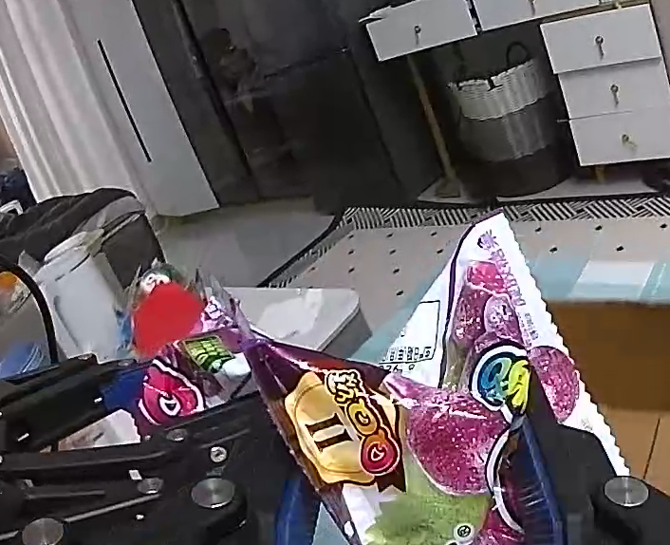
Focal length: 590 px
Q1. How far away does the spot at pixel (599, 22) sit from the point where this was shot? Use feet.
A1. I'd say 5.3 ft.

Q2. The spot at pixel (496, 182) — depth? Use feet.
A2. Estimated at 7.4 ft.

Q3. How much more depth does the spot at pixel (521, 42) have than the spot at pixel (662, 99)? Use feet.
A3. Something like 1.2 ft.

